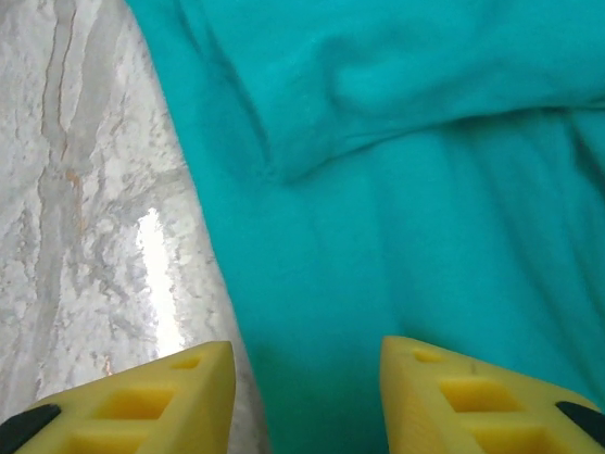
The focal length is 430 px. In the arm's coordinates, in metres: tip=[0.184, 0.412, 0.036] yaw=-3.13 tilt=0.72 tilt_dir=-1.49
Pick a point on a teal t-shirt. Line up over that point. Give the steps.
Teal t-shirt: pixel (412, 117)
Going straight down, the gripper lands at: (311, 355)
Offset right in the picture ≈ 0.028 m
Offset up in the picture ≈ 0.059 m
Picture right, in the arm's axes = (cos(yaw), sin(yaw)) = (cos(-3.13), sin(-3.13)) = (-1.000, -0.012)
Picture up, in the arm's axes = (-sin(yaw), cos(yaw)) = (0.012, -1.000)
Move = offset right × picture right + offset up × picture up = 0.028 × (-1.000, -0.012) + 0.059 × (0.012, -1.000) = (-0.027, -0.059) m
Goal = tip + move = (0.184, 0.412) + (-0.027, -0.059) = (0.157, 0.353) m
Distance to move = √((-0.027)² + (-0.059)²) = 0.065 m
Lined up before the move (within 0.02 m)? 0.065 ≥ 0.02, so no
